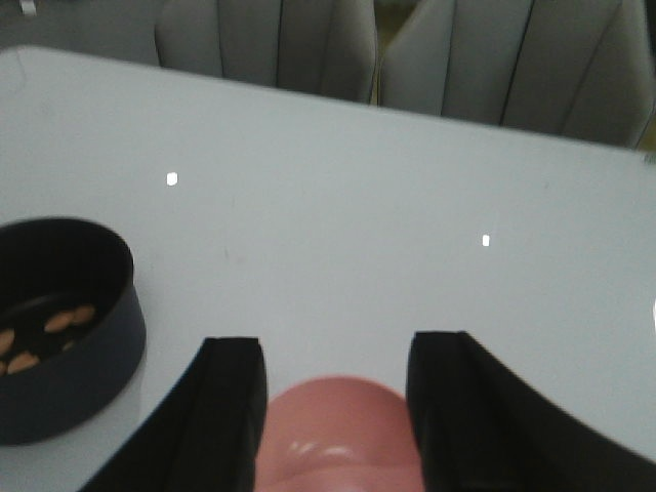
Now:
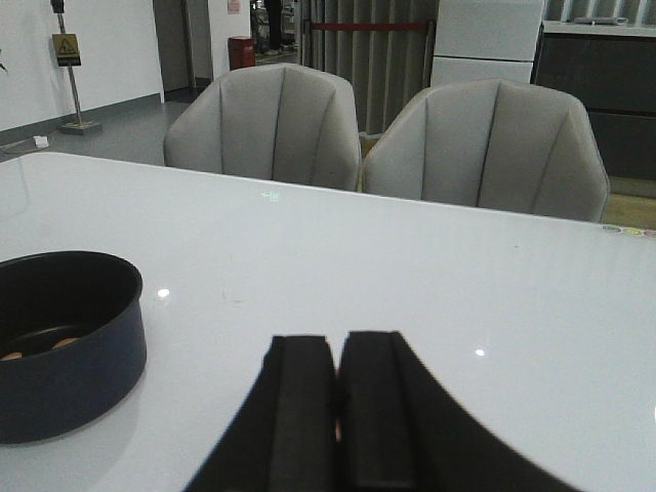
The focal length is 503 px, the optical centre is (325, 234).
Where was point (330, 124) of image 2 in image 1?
[342, 13]
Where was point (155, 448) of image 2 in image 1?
hidden
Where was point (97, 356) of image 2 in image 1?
[88, 363]
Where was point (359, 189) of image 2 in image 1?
[374, 94]
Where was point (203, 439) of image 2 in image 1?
hidden
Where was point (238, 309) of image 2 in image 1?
[241, 269]
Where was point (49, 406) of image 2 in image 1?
[44, 414]
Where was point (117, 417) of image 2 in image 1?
[118, 409]
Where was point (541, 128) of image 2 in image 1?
[588, 22]
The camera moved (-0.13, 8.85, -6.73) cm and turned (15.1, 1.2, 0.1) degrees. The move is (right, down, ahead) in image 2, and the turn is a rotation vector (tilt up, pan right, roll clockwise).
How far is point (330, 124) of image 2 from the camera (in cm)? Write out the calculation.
In image 1: (342, 13)
Lens distortion: small
With the camera's turn undone = (342, 13) rotated by (-15.1, -1.2, -0.1) degrees = (330, 158)
Shift in y = 158 - 124 = 34 px
Pixels from centre = 158 - 234 = -76 px
Depth = (focal length · move down - pixels from centre · move ahead) / shift = (503 · 8.85 - (-76) · (-6.73)) / 34 = (4451.55 - 511.48) / 34 = 3940.07 / 34 = 115.9 cm
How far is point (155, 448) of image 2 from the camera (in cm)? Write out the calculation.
In image 1: hidden, so can't triangulate
Depth ≈ 38.8 cm
